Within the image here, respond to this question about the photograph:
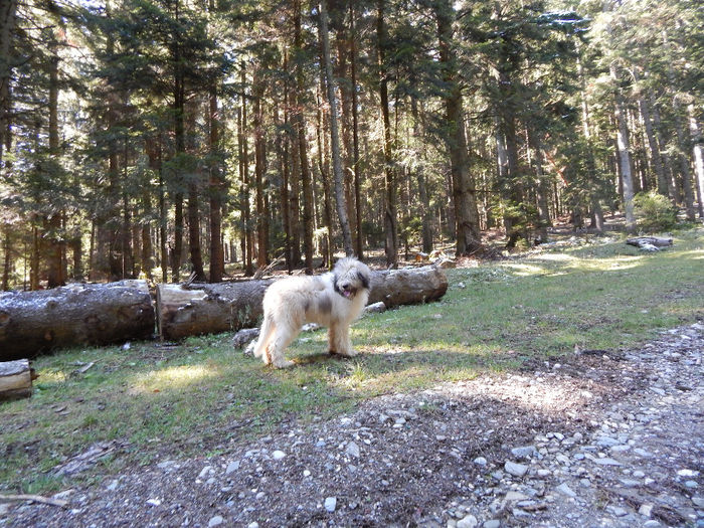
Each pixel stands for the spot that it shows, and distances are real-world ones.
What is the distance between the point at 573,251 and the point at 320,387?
18456mm

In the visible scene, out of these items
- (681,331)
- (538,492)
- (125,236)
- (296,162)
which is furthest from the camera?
(296,162)

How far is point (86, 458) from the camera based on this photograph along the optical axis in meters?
3.38

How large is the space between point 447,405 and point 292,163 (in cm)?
1958

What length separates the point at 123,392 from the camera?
5.04 metres

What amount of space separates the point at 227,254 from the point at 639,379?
52.9 metres

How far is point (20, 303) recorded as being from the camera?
700 cm

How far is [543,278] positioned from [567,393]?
946 cm

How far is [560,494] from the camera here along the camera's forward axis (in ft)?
8.59

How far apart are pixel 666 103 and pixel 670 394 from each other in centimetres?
3670

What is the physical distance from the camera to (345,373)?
5031 millimetres

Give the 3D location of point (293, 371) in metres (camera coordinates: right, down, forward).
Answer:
(-0.81, 1.48, 5.20)

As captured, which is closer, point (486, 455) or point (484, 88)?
point (486, 455)

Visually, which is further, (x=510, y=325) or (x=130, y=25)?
(x=130, y=25)

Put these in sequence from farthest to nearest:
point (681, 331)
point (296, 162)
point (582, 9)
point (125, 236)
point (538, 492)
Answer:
point (582, 9), point (296, 162), point (125, 236), point (681, 331), point (538, 492)

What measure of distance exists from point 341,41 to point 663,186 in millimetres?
26278

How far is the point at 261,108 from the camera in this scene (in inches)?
762

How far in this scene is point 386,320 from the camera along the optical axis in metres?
8.62

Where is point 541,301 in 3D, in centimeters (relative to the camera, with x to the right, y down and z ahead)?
(452, 89, 904)

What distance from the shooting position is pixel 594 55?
29.0m

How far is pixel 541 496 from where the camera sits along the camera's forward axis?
2605 mm

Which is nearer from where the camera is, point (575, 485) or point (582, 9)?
point (575, 485)

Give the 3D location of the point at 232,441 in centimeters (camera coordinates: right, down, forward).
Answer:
(-108, 161, 344)
